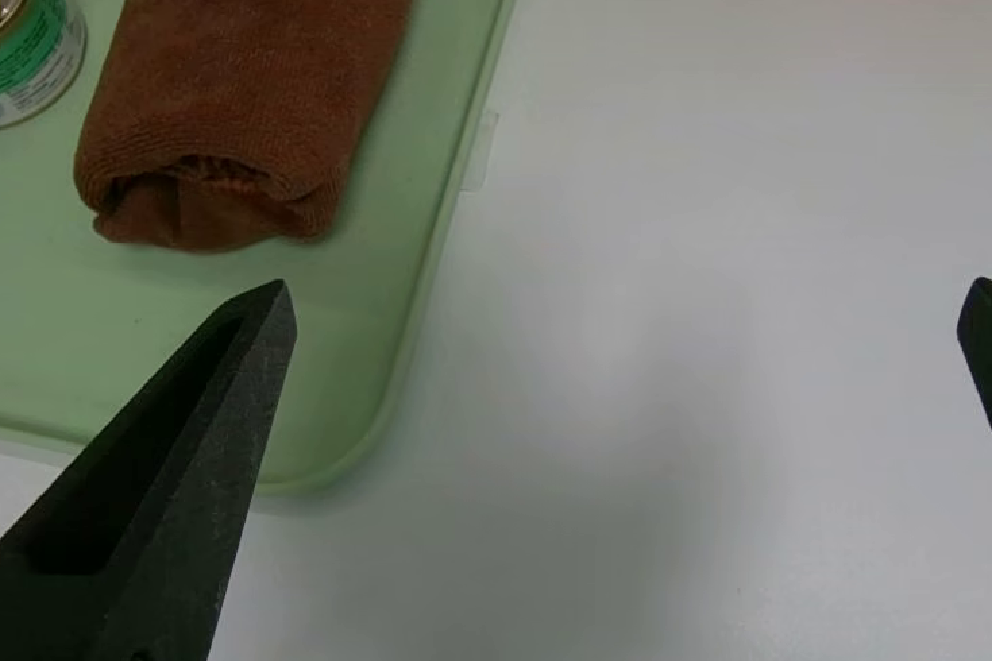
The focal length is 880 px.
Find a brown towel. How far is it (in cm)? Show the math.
Pixel: (255, 41)
Edge pixels: (124, 4), (378, 95)
Apparent size = √((378 − 124)² + (95 − 4)²) = 270 px
Physical size ≈ 7.4 cm
Distance = focal length × physical size ÷ apparent size = 880 × 7.4 ÷ 270 = 24.1 cm
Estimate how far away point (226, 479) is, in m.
0.095
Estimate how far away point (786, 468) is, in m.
0.245
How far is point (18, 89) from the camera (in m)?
0.280
